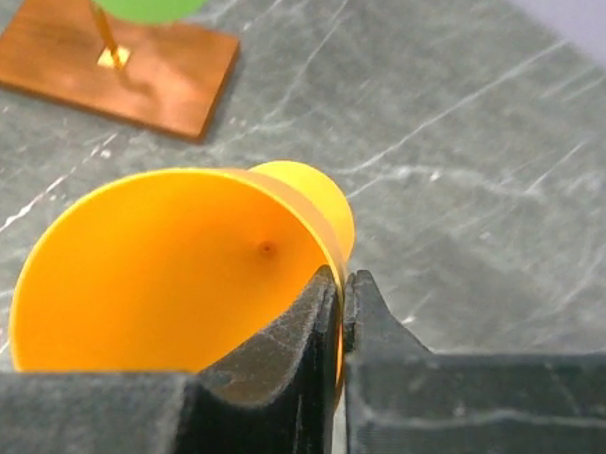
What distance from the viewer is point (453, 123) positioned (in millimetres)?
558

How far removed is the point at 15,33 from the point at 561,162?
22.02 inches

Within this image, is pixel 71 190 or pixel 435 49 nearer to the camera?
pixel 71 190

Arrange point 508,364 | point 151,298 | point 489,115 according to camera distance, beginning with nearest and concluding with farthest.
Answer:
1. point 508,364
2. point 151,298
3. point 489,115

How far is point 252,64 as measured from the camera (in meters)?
0.57

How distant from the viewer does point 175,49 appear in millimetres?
552

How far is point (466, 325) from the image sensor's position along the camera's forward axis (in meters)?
0.49

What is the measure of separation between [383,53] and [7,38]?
371 millimetres

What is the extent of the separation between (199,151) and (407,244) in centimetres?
21.8

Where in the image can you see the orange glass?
(150, 274)

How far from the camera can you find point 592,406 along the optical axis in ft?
0.10

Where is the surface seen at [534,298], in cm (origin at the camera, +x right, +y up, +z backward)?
(22.0, -6.8, -49.7)

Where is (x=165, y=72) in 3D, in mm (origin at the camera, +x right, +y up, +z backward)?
(-132, 150, -543)

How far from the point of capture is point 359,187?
0.53 meters

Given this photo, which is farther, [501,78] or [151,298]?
[501,78]

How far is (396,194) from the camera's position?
52.8cm

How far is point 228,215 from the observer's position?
19.3 centimetres

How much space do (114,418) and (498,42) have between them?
25.63 inches
